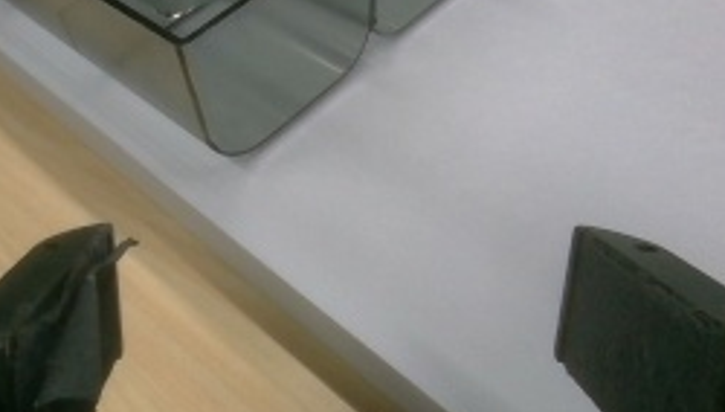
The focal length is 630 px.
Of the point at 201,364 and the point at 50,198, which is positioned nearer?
the point at 201,364

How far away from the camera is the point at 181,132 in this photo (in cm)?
16.9

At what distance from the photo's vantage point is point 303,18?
151 mm

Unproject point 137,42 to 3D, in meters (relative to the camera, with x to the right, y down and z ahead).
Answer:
(-0.050, -0.037, 0.136)

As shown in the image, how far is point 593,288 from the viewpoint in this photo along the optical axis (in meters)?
0.09

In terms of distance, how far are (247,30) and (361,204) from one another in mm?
49

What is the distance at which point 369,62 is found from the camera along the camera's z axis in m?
0.19

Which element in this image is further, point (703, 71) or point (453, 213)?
point (703, 71)

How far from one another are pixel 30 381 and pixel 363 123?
122mm

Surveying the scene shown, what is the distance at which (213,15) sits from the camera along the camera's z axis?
5.04 inches

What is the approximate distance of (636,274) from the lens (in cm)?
8.4

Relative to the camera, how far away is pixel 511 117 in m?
0.17

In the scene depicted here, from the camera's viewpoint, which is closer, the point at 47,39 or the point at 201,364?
the point at 201,364

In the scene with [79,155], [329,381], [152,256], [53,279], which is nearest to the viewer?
[53,279]

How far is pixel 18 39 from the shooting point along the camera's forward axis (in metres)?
0.20

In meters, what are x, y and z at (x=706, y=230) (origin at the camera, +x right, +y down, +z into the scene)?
(0.076, 0.006, 0.152)

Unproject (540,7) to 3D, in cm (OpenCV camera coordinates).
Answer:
(5.3, -6.0, 20.0)

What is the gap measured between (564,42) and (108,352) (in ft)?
0.51

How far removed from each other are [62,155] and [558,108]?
0.15 meters

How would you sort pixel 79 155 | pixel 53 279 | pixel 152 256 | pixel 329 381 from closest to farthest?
pixel 53 279
pixel 329 381
pixel 152 256
pixel 79 155

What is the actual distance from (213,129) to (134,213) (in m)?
0.05

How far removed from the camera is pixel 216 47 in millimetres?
132

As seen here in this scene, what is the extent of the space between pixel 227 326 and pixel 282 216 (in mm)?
31
